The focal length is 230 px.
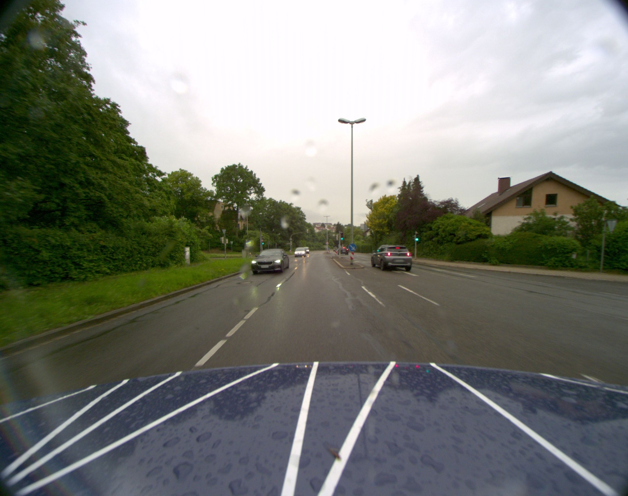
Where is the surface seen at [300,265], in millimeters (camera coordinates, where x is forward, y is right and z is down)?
(20034, -1238, 1514)

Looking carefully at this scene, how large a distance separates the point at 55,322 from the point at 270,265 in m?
9.17

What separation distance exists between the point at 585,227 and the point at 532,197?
11.4 meters

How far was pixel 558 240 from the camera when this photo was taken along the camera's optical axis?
13.8 metres

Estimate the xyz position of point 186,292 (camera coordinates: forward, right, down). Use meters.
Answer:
(8.56, -4.77, 1.67)

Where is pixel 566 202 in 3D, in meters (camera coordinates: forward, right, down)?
(23.57, 26.50, -4.80)

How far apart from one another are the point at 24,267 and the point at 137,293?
4657 millimetres

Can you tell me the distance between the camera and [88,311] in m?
5.44

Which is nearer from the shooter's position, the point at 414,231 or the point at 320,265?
the point at 320,265

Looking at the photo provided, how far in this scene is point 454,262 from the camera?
777 inches

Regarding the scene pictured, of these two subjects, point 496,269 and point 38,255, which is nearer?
point 38,255

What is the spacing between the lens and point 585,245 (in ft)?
51.8

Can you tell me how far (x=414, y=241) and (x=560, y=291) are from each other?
65.3ft

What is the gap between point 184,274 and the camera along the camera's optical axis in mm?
10054

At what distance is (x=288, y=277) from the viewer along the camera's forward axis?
12411 millimetres

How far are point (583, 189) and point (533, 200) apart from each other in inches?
152

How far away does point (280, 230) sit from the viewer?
69732mm

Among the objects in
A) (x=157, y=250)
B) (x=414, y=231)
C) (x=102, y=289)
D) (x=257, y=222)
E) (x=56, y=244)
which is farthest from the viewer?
(x=257, y=222)

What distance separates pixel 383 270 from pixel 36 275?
51.6ft

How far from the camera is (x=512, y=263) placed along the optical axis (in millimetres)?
15481

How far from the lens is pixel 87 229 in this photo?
1072cm

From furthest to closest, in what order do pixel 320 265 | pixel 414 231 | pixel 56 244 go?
pixel 414 231 > pixel 320 265 > pixel 56 244
